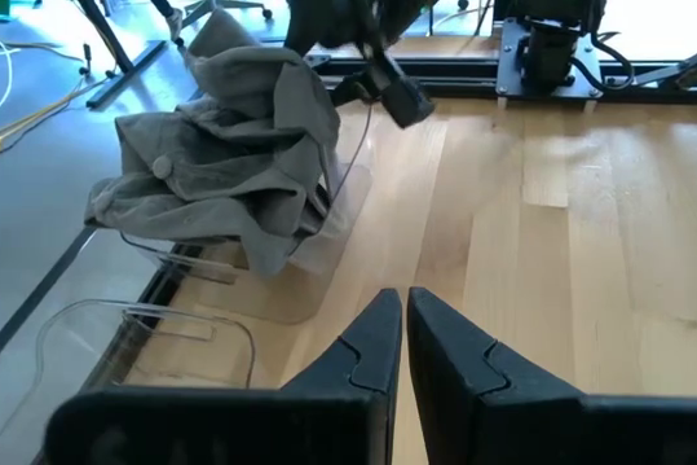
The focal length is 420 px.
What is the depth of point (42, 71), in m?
3.039
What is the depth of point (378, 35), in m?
0.308
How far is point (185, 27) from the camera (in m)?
3.094
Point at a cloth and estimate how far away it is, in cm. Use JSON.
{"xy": [228, 159], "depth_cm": 32.2}
